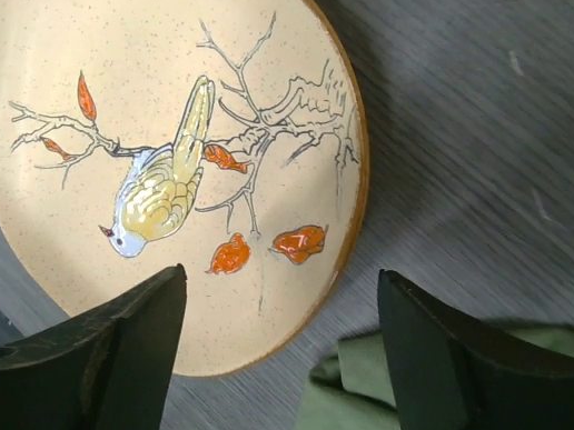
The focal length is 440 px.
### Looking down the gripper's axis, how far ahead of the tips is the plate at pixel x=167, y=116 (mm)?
That'd be 74 mm.

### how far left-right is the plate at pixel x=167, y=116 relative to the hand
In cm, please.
4.9 cm left, roughly.

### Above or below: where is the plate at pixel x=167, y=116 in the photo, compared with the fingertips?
The plate at pixel x=167, y=116 appears above the fingertips in the photo.

